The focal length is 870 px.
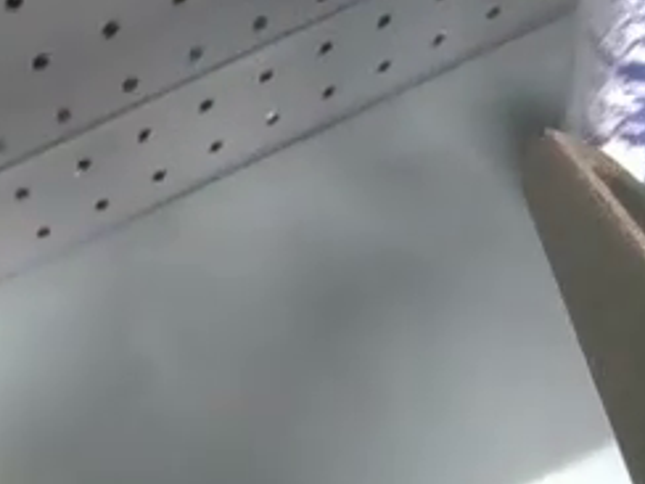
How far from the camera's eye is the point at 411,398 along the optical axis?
0.965 ft

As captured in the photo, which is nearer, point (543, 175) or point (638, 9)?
point (543, 175)

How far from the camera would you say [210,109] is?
0.32 meters

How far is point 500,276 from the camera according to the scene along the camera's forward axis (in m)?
0.32

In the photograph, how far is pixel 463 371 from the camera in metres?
0.30

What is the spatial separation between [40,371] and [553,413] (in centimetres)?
16.8

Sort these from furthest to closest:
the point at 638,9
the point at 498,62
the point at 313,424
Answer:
the point at 498,62
the point at 313,424
the point at 638,9

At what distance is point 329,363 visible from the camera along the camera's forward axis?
30.1cm

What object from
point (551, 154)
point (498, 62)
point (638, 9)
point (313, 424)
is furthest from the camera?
point (498, 62)

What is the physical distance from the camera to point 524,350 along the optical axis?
30.3 centimetres

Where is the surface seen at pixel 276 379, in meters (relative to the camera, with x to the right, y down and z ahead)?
(-0.016, 0.046, 0.298)

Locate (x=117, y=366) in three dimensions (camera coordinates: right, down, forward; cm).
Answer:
(-7.1, 4.4, 30.2)

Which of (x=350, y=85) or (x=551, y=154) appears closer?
(x=551, y=154)

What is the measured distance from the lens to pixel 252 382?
0.30m

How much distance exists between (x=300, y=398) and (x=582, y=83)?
12.7cm

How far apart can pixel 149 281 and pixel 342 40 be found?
11.3cm

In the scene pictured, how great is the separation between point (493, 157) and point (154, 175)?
126 millimetres

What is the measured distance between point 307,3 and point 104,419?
0.517 feet

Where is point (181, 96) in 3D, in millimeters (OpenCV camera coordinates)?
(-49, -51, 304)

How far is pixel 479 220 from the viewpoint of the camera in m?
0.33

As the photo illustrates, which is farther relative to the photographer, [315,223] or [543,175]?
[315,223]

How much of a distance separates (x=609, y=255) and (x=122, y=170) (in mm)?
233

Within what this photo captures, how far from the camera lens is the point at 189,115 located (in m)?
0.31
